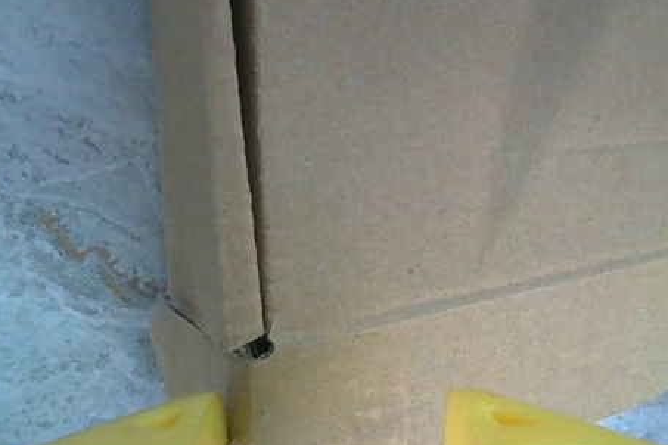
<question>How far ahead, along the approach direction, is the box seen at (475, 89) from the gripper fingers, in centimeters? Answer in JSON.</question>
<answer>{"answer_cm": 2.5}</answer>
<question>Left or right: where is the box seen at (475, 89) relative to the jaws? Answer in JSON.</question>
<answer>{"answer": "right"}</answer>
